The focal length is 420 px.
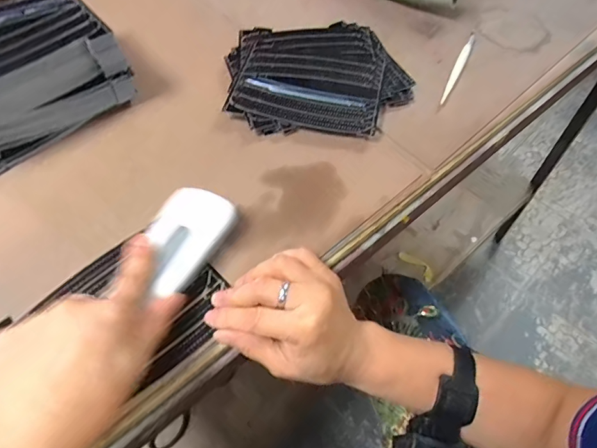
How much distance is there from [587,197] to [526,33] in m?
0.90

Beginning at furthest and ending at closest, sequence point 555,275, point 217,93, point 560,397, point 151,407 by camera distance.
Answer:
1. point 555,275
2. point 217,93
3. point 560,397
4. point 151,407

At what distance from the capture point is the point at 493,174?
3.246 ft

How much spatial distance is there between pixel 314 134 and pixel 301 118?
0.02m

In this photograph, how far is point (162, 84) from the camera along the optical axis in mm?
470

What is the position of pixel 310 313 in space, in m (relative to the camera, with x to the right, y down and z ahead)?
(0.010, 0.064, 0.300)

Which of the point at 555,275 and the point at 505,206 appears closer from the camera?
the point at 505,206

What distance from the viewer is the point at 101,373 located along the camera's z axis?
0.25 meters

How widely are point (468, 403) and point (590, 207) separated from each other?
1.11 meters

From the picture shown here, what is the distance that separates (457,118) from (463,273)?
77.3cm

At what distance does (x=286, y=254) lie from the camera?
13.01 inches

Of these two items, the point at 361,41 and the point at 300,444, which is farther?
the point at 300,444

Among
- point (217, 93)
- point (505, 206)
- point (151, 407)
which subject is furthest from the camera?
point (505, 206)

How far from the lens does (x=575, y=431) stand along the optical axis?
309 millimetres

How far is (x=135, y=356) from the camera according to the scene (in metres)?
0.27

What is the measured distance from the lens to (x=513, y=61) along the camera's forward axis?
1.593 ft

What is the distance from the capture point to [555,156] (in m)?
0.85

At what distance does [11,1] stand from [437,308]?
590 millimetres

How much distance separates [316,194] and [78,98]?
249 millimetres

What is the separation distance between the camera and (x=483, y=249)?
3.789ft

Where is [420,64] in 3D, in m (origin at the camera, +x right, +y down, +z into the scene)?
(0.147, -0.191, 0.484)

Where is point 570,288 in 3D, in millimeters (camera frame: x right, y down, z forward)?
(744, 174, 1077)

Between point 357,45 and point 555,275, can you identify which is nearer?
point 357,45
